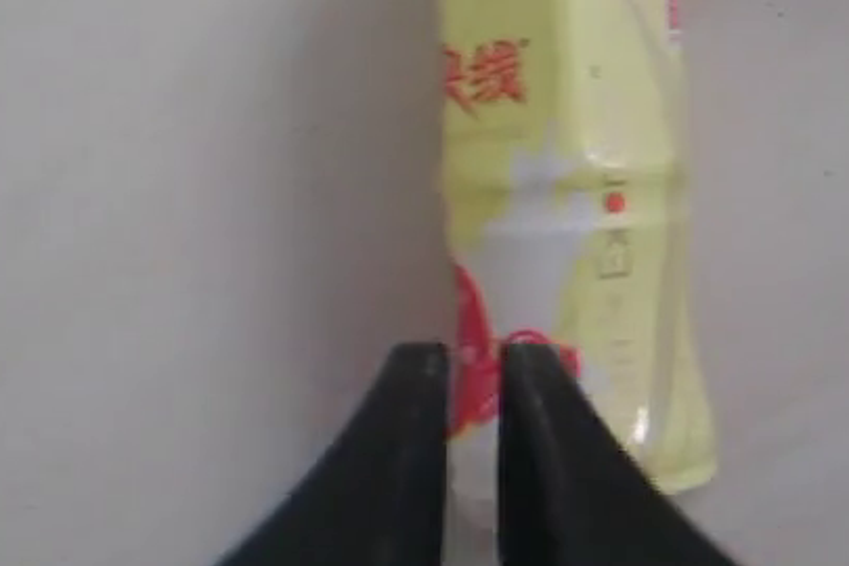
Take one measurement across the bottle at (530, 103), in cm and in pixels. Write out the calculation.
Actual size ≈ 5.8 cm
Endpoints: (442, 110), (683, 93)
Size in the image = √((683 − 442)² + (110 − 93)²) = 242 px
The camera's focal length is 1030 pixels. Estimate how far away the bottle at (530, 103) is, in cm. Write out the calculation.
Distance = focal length × actual size / size in the image = 1030 × 5.8 / 242 = 24.7 cm
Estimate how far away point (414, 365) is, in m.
0.108
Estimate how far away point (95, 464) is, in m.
0.301
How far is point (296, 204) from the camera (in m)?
0.301
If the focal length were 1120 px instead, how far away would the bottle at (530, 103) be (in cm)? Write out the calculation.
Distance = focal length × actual size / size in the image = 1120 × 5.8 / 242 = 26.8 cm
